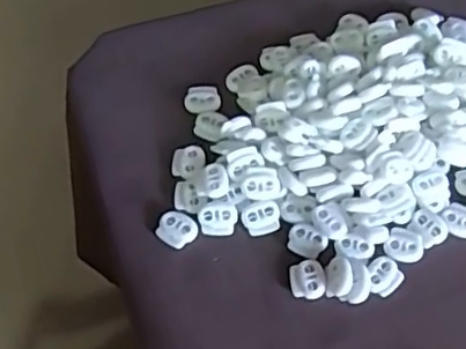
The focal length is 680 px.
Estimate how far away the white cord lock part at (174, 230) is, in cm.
38.7
